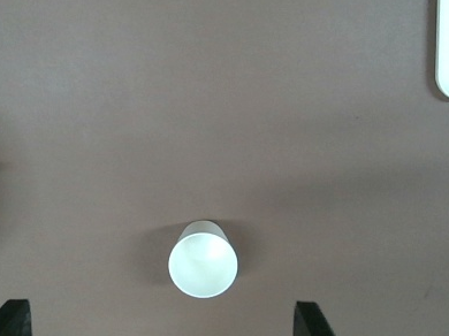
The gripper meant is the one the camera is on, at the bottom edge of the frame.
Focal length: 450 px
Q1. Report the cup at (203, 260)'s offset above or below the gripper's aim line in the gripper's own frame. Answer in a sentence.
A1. In gripper coordinates, the vertical correction needed to align with the cup at (203, 260) is 82 mm down.

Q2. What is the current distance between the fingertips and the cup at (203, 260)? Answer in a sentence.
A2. The distance from the fingertips to the cup at (203, 260) is 336 mm.

